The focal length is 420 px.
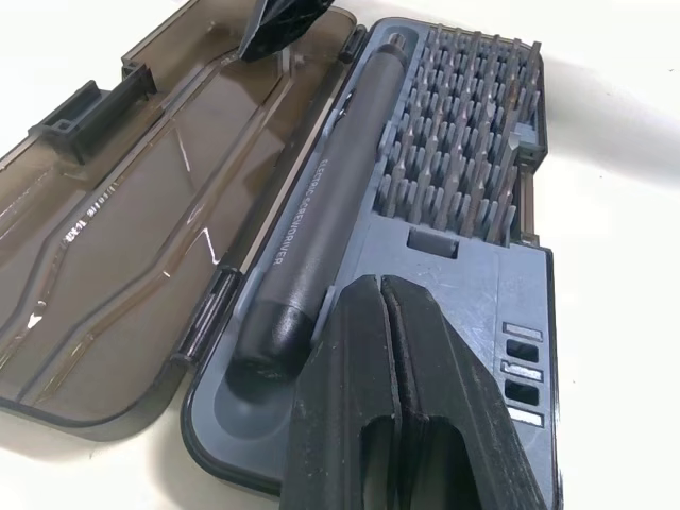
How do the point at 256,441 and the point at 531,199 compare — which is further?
the point at 531,199

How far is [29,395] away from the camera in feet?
0.322

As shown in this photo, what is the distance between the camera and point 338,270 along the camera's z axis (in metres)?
0.107

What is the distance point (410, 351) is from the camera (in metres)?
0.065

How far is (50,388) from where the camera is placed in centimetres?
9.9

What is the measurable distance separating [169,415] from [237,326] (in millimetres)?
28

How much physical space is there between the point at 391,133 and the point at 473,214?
40 millimetres

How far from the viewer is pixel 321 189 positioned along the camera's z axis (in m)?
0.117

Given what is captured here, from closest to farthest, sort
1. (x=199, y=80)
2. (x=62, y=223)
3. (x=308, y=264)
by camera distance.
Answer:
1. (x=308, y=264)
2. (x=62, y=223)
3. (x=199, y=80)

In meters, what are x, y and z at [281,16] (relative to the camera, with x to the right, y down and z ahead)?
(-0.025, -0.101, 0.176)

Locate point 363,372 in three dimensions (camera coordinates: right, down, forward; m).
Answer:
(0.004, 0.017, 0.062)

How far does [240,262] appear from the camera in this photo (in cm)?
11.1

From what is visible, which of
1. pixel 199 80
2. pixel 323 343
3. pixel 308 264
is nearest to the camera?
pixel 323 343

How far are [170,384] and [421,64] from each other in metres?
0.146

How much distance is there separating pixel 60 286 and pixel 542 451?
0.416ft

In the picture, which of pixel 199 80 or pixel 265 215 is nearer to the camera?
pixel 265 215

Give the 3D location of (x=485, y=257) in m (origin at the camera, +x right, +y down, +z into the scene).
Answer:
(0.040, 0.000, 0.115)

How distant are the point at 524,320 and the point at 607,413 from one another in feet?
0.109

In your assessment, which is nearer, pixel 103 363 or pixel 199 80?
pixel 103 363

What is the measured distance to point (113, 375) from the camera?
0.338 feet

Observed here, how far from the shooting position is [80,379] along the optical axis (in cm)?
10.1

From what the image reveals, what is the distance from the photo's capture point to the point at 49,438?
3.72 inches

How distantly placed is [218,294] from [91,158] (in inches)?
3.21
